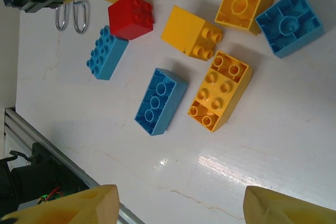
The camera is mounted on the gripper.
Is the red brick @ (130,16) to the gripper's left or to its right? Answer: left
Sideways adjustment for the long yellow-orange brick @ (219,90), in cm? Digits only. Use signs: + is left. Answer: -3.2
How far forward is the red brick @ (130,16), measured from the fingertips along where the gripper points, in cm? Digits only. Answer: 18.2
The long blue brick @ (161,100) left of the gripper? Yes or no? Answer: yes
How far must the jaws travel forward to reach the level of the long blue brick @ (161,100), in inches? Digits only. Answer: 5.4
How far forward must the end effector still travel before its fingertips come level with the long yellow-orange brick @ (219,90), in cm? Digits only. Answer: 10.7
